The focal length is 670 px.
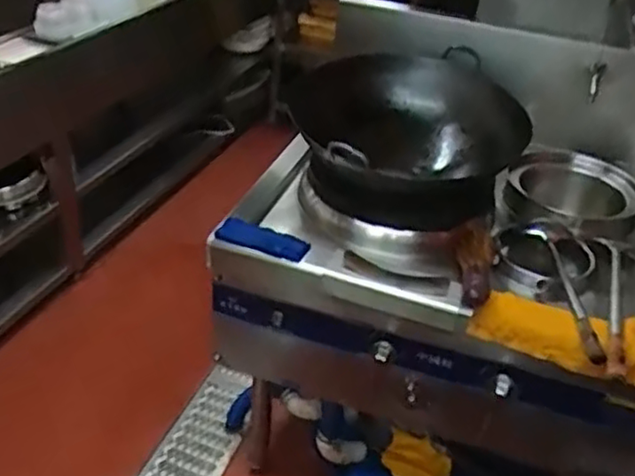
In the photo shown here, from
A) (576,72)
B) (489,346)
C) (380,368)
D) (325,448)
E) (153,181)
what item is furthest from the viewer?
(153,181)

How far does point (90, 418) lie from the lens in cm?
214.5

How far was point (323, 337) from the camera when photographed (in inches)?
51.84

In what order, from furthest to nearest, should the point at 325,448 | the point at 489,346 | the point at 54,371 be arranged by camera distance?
the point at 54,371 > the point at 325,448 > the point at 489,346

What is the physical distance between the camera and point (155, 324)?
7.047 feet

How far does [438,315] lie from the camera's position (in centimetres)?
118.9

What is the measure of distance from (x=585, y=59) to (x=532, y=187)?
368 mm

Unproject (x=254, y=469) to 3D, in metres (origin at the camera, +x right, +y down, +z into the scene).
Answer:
(-0.159, 0.589, 1.715)

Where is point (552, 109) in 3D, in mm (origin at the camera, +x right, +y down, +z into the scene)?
(623, -340, 1785)

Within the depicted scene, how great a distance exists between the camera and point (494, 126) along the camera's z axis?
1.471m

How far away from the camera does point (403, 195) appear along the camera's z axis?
1394mm

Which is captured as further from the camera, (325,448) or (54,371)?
(54,371)

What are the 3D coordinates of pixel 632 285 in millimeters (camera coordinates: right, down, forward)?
(660, 99, 1407)

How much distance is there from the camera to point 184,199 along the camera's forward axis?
247.5 cm

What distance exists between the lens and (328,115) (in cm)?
158.8

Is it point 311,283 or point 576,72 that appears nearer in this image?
point 311,283

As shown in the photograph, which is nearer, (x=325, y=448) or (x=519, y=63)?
(x=325, y=448)

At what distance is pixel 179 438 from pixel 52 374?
0.541 meters

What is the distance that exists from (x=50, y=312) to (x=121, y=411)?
0.392 m

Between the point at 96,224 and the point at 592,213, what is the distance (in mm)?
1529

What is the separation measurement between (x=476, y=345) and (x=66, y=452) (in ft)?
4.883

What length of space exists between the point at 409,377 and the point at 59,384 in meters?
1.289

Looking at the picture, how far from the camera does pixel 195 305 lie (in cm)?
215.0
